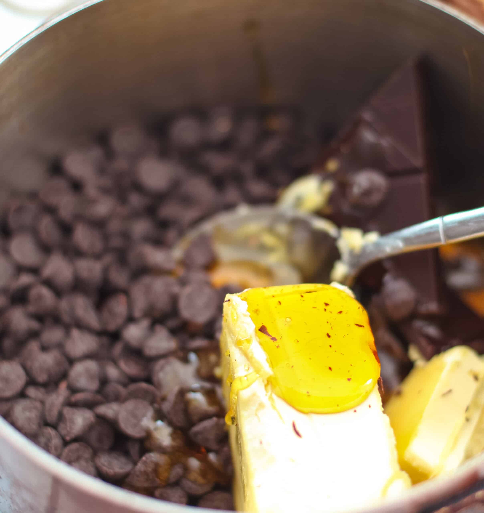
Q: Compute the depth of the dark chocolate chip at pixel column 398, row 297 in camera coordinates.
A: 18.2 cm
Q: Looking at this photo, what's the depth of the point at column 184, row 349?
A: 18.1 cm
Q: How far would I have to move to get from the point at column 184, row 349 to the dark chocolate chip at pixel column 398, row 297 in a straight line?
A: 5.3 cm
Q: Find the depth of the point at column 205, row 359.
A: 17.8 cm
